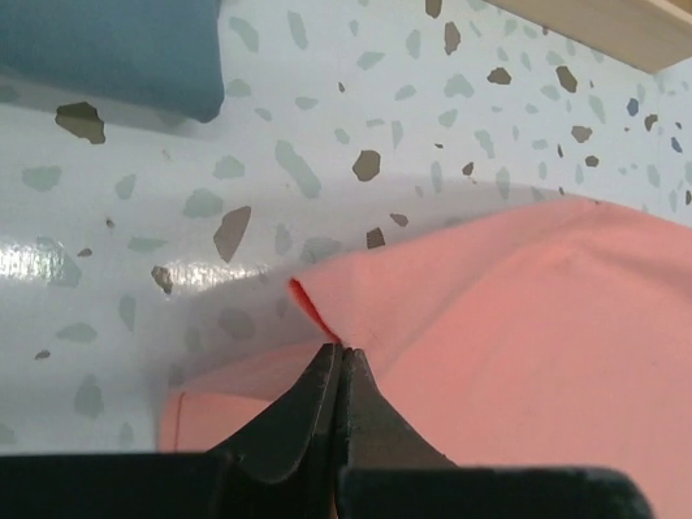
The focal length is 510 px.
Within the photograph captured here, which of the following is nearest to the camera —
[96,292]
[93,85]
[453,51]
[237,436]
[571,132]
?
[237,436]

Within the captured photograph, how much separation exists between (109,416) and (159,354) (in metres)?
0.030

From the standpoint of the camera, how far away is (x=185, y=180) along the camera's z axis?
226 millimetres

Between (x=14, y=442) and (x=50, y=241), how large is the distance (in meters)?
0.076

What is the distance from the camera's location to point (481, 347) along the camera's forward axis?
0.286 meters

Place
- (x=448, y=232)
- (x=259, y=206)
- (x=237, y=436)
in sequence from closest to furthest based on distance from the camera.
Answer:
1. (x=237, y=436)
2. (x=259, y=206)
3. (x=448, y=232)

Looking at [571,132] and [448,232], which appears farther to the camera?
[571,132]

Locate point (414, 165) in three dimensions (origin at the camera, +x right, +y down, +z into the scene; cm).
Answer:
(3.8, -5.1, 27.9)

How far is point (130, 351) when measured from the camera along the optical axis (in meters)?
0.210

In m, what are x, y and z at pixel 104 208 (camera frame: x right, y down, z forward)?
(-0.098, -0.021, 0.211)

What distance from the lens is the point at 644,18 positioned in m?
0.316

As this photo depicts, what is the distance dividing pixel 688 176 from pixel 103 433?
0.441 metres

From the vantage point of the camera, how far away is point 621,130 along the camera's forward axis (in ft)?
1.183

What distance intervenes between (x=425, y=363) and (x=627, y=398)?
0.169 meters

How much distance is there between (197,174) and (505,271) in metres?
0.180

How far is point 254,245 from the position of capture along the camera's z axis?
236 mm

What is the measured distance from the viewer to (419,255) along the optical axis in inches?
10.05

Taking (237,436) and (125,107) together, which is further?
(125,107)

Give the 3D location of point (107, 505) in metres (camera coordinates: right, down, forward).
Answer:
(-0.015, 0.015, 0.032)

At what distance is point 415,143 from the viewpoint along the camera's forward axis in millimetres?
280

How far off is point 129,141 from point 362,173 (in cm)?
11.0

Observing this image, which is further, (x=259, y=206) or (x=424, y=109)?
(x=424, y=109)

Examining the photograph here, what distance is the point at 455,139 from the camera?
0.293m
